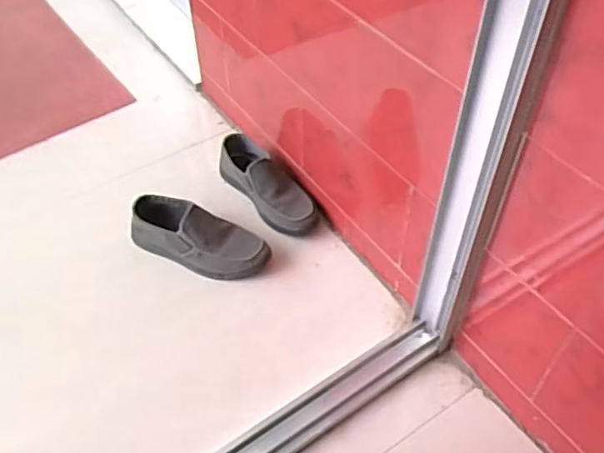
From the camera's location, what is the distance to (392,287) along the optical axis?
43.04 inches

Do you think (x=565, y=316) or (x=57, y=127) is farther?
(x=57, y=127)

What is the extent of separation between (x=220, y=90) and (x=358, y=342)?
0.68m

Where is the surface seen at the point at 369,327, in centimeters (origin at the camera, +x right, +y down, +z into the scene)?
(12.1, 18.1, 107.0)

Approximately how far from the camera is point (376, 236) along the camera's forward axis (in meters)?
1.06

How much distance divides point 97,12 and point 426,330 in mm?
1336

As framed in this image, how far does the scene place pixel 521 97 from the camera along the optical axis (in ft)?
2.10

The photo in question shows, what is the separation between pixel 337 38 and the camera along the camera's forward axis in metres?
1.37

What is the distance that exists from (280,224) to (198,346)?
27.9 cm

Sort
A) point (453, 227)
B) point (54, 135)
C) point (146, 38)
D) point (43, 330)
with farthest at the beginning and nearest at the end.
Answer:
point (146, 38) > point (54, 135) > point (43, 330) > point (453, 227)

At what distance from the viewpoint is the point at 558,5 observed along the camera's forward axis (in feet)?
1.82

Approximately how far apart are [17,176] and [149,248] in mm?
391

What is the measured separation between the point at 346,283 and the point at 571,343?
436 mm

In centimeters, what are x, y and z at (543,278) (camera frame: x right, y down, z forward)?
(30.7, 6.6, 76.0)

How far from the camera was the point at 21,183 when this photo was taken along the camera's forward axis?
129.3 centimetres

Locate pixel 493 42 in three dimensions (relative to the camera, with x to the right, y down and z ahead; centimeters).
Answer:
(20.2, -19.4, 63.0)

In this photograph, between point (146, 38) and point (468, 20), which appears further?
point (146, 38)

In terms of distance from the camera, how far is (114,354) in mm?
1036

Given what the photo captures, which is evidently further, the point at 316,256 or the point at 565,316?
the point at 316,256

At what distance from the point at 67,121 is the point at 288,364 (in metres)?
0.79

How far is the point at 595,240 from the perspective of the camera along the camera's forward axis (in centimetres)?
66.2

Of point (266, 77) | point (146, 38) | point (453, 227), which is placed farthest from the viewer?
point (146, 38)

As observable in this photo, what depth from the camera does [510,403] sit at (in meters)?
0.93
